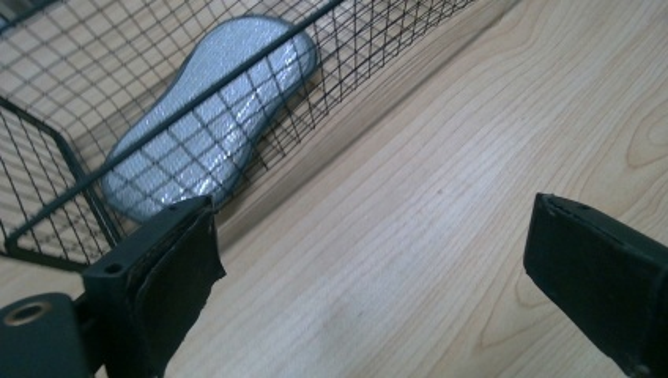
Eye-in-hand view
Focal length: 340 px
Operator: Is distance camera to the spot at pixel (11,109) smaller than 40 cm?
Robot: Yes.
Operator: Is distance camera to the spot at pixel (391,301) smaller than 41 cm?
Robot: Yes.
Operator: Is distance camera to the spot at pixel (396,52) smaller than 11 cm?
Robot: No.
Operator: Is distance camera to the spot at pixel (618,151) smaller than 8 cm?
Robot: No.
Operator: Is distance camera to the spot at pixel (467,139) smaller than 11 cm?
Robot: No.
